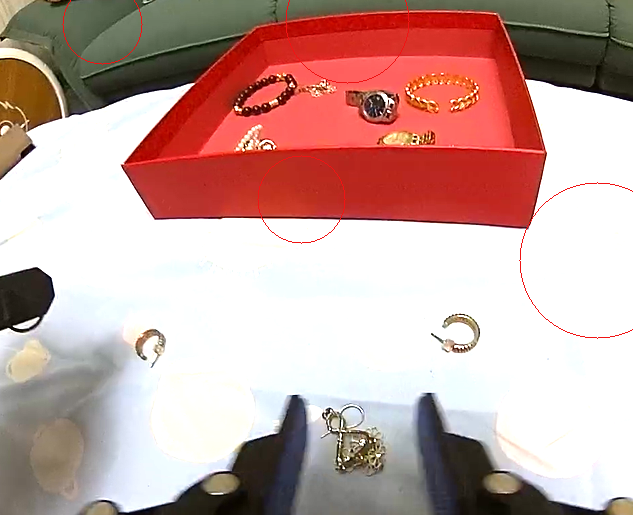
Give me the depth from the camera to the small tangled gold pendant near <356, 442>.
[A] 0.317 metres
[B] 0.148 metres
B
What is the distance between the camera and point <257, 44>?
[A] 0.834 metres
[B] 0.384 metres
B
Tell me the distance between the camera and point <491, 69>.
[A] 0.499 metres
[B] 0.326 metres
B
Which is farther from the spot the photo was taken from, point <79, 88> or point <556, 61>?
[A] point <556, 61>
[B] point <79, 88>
B
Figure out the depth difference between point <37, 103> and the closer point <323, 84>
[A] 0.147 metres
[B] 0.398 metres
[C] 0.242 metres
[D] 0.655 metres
D
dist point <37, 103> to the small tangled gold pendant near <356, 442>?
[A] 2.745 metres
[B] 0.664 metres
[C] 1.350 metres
C
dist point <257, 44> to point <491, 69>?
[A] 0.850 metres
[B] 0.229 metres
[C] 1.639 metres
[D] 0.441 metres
B
